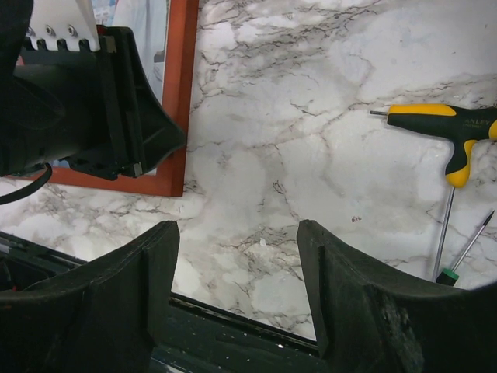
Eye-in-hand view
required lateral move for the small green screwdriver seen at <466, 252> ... right
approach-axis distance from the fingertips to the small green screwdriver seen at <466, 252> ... 0.7 inches
